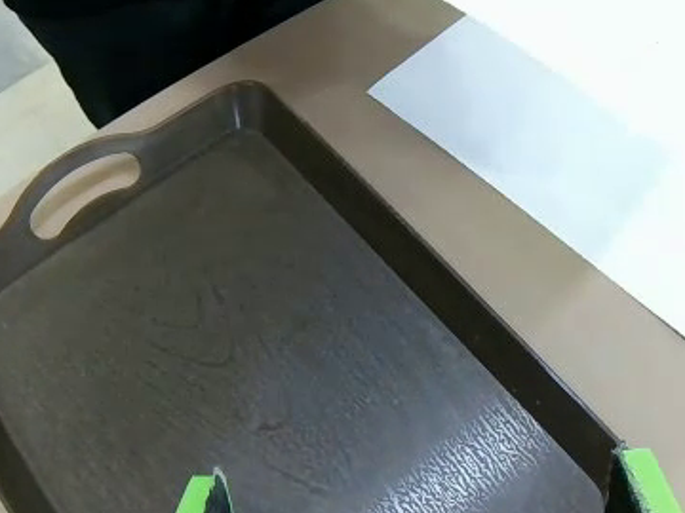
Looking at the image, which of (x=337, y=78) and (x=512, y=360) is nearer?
(x=512, y=360)

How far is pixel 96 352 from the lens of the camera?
401 mm

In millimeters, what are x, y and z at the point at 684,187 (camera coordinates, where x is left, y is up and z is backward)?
(-254, 53, -467)

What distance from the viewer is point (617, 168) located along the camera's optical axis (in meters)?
0.47

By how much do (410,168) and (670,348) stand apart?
21.4 centimetres

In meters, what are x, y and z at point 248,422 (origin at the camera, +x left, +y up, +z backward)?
(0.054, -0.095, -0.384)

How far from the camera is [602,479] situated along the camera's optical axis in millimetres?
365

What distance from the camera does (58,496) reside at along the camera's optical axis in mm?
362

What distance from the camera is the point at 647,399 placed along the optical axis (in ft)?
1.29

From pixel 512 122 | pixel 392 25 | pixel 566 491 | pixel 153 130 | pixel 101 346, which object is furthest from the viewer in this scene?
pixel 392 25

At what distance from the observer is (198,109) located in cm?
45.7

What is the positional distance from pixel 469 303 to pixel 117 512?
0.781ft

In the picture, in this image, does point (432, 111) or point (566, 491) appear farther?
point (432, 111)

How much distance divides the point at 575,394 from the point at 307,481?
6.67 inches

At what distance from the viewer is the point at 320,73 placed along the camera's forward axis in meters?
0.51

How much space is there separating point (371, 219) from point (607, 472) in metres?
0.21

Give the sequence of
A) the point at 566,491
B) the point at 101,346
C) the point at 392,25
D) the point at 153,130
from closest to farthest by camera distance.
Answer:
the point at 566,491, the point at 101,346, the point at 153,130, the point at 392,25

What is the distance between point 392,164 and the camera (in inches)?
18.47

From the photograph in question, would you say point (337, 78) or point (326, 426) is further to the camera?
point (337, 78)

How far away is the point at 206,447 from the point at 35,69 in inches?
59.84

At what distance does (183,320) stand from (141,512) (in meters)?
0.12

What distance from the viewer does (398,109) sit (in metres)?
0.49

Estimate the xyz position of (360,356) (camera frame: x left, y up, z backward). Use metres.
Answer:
(-0.010, -0.059, -0.402)
